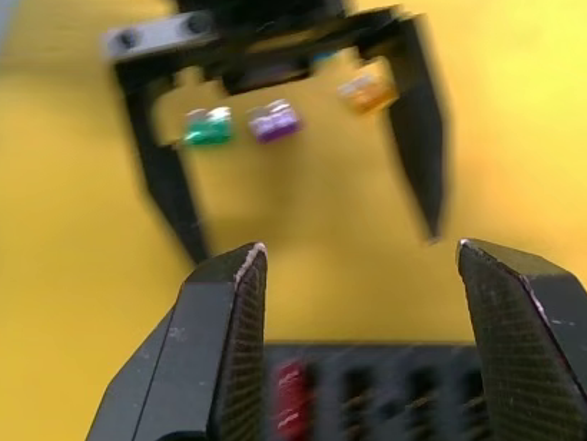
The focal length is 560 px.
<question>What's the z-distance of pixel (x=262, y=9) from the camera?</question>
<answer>about 17.8cm</answer>
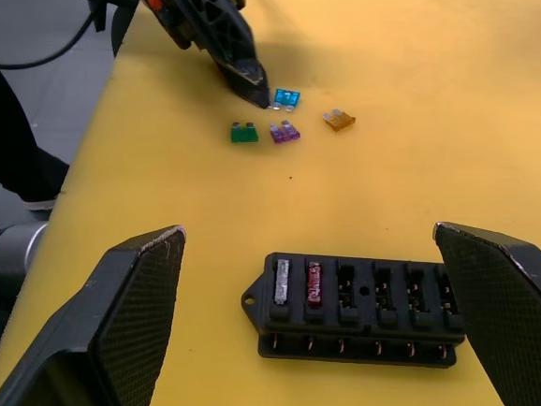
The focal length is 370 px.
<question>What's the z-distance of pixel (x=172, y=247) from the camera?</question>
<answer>about 9.5cm</answer>
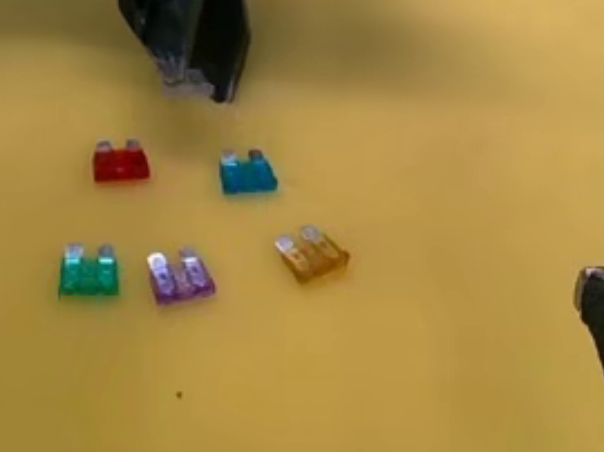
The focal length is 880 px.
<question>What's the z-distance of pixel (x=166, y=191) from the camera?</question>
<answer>about 30.7cm</answer>
